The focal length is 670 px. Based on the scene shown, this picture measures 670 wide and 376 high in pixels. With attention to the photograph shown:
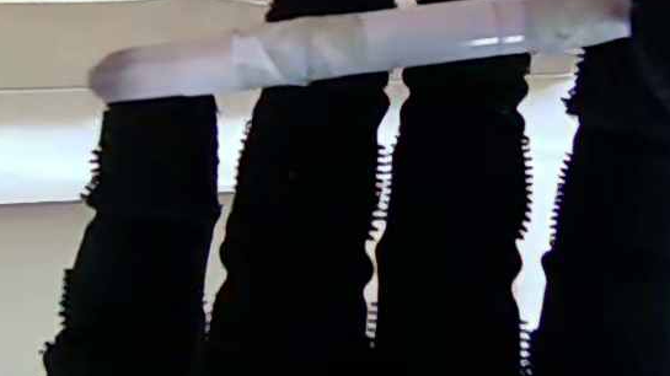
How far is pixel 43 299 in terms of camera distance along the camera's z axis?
19.40 inches

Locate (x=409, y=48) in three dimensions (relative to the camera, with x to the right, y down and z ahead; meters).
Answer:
(0.012, -0.022, 0.104)

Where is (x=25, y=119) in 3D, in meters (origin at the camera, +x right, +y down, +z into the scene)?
(-0.201, -0.048, 0.471)

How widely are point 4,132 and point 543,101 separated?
16.83 inches

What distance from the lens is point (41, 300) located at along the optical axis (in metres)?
0.492

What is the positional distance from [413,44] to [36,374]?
0.462 meters

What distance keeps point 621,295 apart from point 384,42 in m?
0.055

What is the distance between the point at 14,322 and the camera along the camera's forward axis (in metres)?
0.490

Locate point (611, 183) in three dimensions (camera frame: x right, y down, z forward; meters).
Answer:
(0.047, -0.001, 0.109)

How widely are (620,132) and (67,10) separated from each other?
46.3cm

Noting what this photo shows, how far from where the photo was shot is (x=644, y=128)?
10.7 cm

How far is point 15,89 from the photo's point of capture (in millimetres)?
473

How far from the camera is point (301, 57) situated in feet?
0.346

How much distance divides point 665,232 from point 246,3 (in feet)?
1.512

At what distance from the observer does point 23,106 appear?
18.58 inches

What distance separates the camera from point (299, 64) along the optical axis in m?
0.106

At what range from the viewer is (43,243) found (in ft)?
1.617
